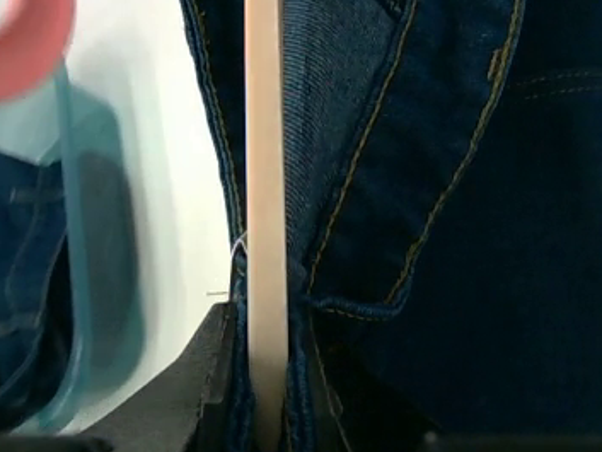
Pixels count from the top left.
Input: Give an estimate of the distance between pixel (377, 101) and pixel (159, 304). Answer in cm. Roughly is fine. Format: JSON
Output: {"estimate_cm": 44}
Input: Give an estimate of the distance between pixel (46, 301) and pixel (173, 202). Answer in cm. Roughly is fine. Format: JSON
Output: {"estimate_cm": 14}
Input: Give an estimate of the distance between pixel (237, 391) and pixel (137, 292). Answer in cm. Roughly is fine. Format: JSON
Output: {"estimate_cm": 53}
Input: What's the z-distance of pixel (104, 367) from the camera (cm)? Roughly is fine. Format: JSON
Output: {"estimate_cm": 56}
Input: Is the camera closer to pixel (159, 304) than to pixel (377, 101)? Format: JSON
Output: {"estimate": false}
Input: Can you tell how far pixel (46, 301) is from the camera (cm)? Roughly is fine. Format: JSON
Output: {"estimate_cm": 53}
Input: How far off is pixel (237, 391) from whoever took this picture (cm)? Roughly is fine. Format: JSON
Output: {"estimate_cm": 10}
Input: what is distance of pixel (173, 202) to the camera
Answer in cm. Roughly is fine. Format: JSON
Output: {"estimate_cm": 60}
